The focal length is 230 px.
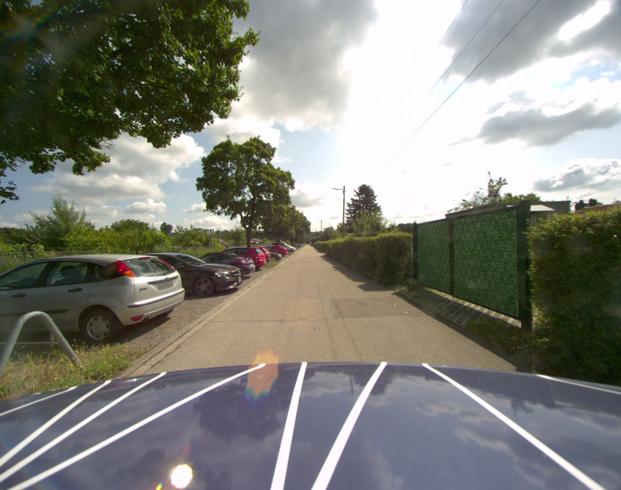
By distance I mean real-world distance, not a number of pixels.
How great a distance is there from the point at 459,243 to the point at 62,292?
812 centimetres

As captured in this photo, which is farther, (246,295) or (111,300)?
(246,295)

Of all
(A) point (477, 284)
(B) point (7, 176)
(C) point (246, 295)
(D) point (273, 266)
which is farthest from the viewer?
(D) point (273, 266)

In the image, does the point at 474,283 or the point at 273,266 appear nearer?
the point at 474,283

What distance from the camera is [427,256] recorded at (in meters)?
7.26

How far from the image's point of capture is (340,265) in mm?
16599

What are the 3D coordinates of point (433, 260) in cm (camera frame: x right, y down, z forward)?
(357, 45, 695)

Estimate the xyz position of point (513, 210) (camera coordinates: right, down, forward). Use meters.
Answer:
(6.67, -1.13, 7.90)

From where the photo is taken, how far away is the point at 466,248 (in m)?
5.45

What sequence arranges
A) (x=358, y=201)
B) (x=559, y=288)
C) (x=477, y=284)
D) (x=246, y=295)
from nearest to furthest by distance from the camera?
(x=559, y=288)
(x=477, y=284)
(x=246, y=295)
(x=358, y=201)

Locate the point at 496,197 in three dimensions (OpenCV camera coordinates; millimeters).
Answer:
(11499, -2921, 14876)

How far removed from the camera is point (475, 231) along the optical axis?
516 cm

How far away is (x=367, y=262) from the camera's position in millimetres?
10574

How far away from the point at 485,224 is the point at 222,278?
6.98 m

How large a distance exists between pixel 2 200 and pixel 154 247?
59.4ft

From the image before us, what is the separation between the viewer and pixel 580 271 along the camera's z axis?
2.28 m

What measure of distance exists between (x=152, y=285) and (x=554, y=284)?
5827mm

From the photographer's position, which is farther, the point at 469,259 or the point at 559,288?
the point at 469,259

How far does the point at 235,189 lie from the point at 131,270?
11.2m

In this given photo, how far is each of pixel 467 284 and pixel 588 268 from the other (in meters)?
3.18

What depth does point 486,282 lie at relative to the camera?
15.9 ft

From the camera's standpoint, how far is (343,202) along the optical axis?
2464cm

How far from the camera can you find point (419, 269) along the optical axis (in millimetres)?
7795
